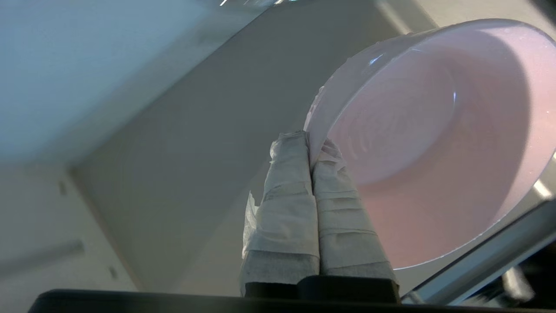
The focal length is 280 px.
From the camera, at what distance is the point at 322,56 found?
52.0 cm

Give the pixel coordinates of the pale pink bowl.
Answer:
[434, 143]

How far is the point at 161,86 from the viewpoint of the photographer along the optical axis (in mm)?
547

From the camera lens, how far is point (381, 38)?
0.51m

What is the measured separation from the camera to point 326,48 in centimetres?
52.0

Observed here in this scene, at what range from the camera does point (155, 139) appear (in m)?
0.56

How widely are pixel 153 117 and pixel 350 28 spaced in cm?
42.0

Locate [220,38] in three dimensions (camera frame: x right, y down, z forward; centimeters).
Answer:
(-11.2, -22.6, 52.8)

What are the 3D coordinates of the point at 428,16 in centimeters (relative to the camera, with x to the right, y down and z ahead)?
(22.7, -21.7, 42.2)

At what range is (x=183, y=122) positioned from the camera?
0.55 meters

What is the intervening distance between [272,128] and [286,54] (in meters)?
0.14

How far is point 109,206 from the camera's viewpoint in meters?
0.52

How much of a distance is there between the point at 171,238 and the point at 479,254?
1.857ft

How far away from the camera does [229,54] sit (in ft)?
1.76

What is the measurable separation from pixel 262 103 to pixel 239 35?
141mm
